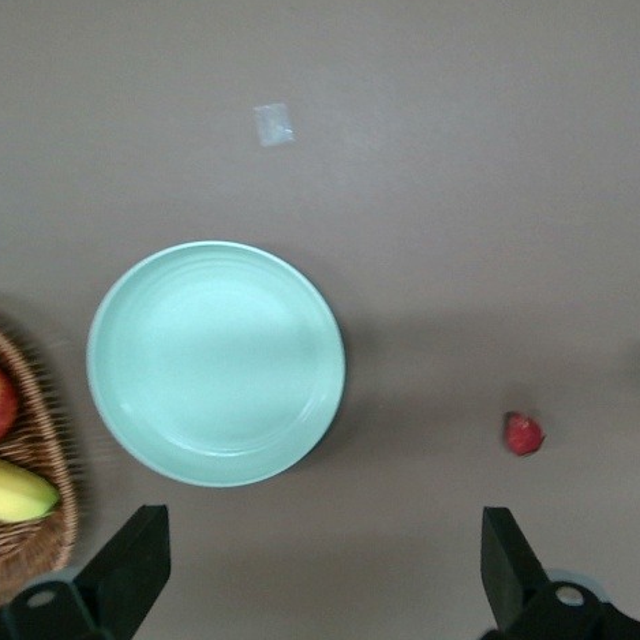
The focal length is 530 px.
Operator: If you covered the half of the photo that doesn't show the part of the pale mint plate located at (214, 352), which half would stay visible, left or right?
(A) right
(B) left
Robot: (B)
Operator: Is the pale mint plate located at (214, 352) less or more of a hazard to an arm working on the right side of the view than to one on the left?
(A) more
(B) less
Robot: (B)
